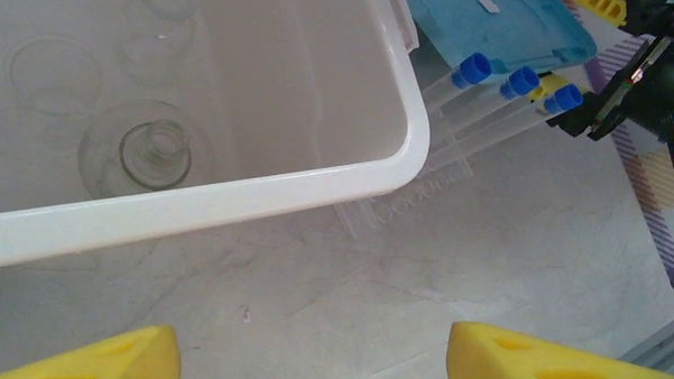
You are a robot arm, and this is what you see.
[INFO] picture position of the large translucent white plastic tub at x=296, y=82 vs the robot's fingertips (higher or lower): higher
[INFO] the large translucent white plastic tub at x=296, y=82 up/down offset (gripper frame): up 0.4 in
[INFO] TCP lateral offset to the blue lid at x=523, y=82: right 5.1 in
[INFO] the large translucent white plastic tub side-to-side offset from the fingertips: left 0.3 in
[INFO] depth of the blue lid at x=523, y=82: 10.4 in
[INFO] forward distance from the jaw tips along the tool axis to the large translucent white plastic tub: 7.6 in
